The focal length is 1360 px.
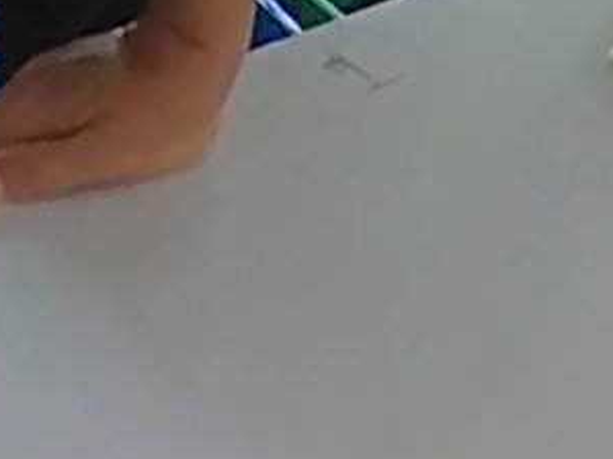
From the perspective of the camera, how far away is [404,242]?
0.592 m

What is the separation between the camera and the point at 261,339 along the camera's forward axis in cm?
55.4

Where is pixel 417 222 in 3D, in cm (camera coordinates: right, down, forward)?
(4.9, -0.3, 60.1)

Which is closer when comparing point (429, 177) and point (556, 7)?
point (429, 177)

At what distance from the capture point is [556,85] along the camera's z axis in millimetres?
689

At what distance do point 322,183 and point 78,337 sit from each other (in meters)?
0.138

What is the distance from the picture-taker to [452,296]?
22.66 inches

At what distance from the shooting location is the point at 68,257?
22.57 inches

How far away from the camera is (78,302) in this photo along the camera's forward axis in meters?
0.559

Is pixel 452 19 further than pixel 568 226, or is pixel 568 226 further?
pixel 452 19

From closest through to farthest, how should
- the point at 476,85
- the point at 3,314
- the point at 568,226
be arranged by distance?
the point at 3,314 → the point at 568,226 → the point at 476,85

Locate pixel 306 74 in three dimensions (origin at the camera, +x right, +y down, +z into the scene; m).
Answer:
(0.000, -0.078, 0.685)

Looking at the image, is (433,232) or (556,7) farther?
(556,7)

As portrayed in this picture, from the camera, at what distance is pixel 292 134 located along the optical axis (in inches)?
25.09

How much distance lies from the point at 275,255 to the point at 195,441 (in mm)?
97

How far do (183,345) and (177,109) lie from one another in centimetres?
12.0

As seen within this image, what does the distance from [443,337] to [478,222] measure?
0.067m

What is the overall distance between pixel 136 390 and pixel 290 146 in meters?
0.153

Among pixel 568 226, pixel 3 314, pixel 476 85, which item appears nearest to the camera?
pixel 3 314

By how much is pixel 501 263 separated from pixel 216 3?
172 mm

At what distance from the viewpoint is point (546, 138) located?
65.7 cm

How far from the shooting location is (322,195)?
0.611 metres

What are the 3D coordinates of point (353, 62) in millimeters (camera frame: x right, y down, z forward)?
(24, -85, 693)
